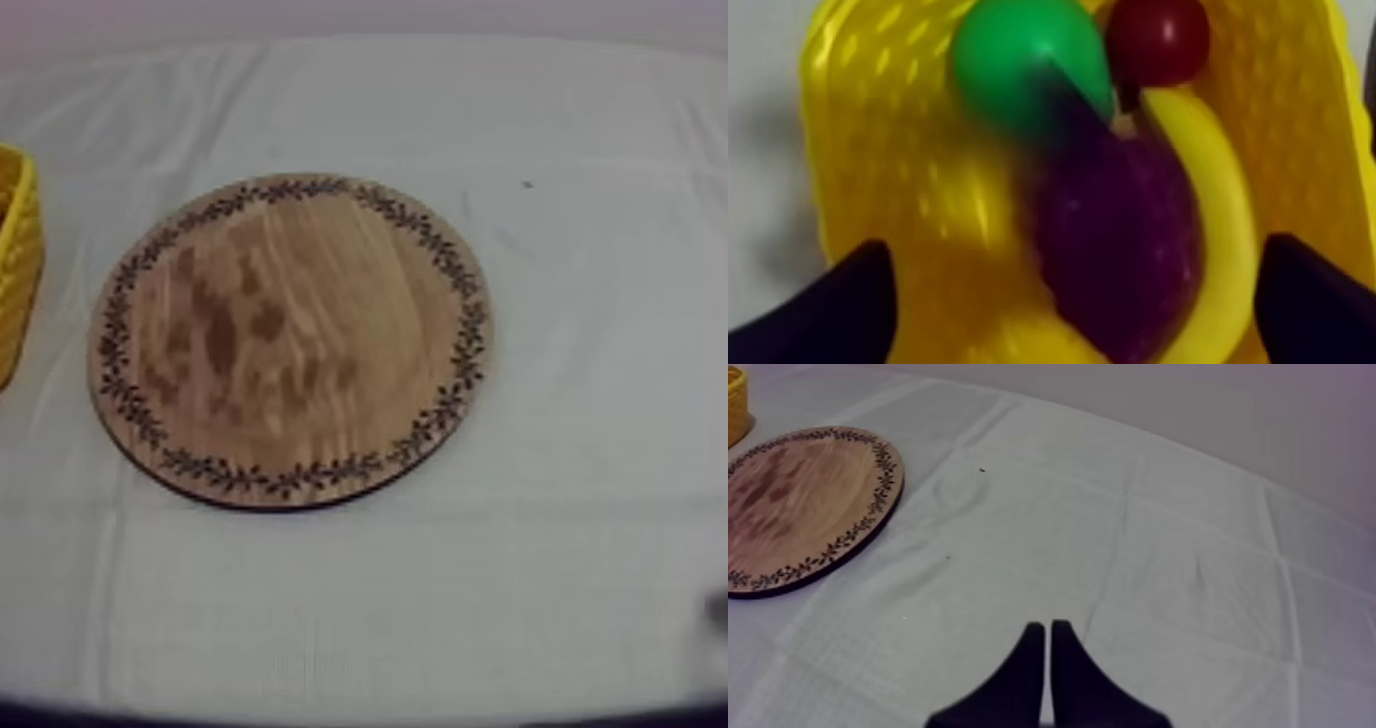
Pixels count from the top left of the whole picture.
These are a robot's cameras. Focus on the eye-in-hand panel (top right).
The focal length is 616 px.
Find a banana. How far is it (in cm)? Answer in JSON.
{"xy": [1217, 190], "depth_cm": 25.8}
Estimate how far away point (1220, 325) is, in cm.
25.5
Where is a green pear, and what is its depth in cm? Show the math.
Pixel: (1013, 63)
Endpoints: (955, 84), (1101, 38)
Span in pixels = √((1101 − 955)² + (84 − 38)²) = 153 px
Actual span ≈ 6.4 cm
Depth = focal length × actual span ÷ span in pixels = 616 × 6.4 ÷ 153 = 25.8 cm
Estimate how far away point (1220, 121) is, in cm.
26.9
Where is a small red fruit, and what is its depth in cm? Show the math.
Pixel: (1158, 32)
Endpoints: (1105, 33), (1210, 33)
Span in pixels = 1210 − 1105 = 105 px
Actual span ≈ 4.6 cm
Depth = focal length × actual span ÷ span in pixels = 616 × 4.6 ÷ 105 = 27.0 cm
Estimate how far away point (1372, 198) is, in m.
0.184
